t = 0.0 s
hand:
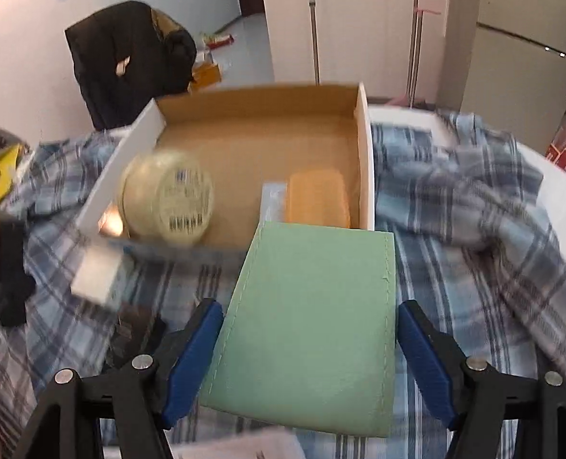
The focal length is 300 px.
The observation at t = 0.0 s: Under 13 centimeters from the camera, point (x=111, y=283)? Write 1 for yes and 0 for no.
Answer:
0
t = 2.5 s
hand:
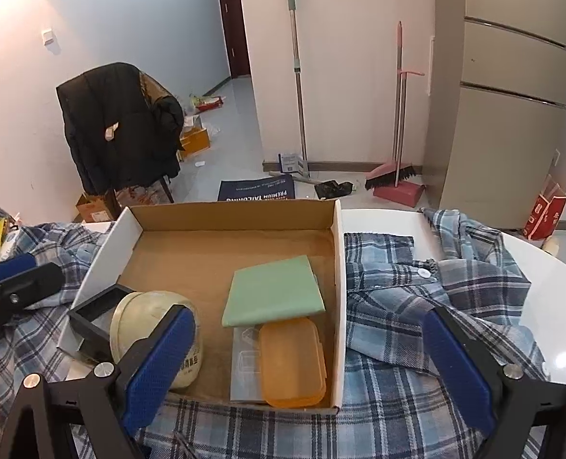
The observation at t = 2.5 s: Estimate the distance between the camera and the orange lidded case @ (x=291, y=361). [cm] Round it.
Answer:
17 centimeters.
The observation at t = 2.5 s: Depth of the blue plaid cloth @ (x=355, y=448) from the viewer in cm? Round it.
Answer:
15 centimeters.
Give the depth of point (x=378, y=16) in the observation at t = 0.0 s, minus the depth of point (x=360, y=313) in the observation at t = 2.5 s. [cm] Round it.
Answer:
87 centimeters.
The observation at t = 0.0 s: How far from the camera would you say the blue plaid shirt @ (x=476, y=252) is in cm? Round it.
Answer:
19 centimeters.
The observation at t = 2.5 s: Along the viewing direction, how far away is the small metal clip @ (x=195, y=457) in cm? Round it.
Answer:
16 centimeters.
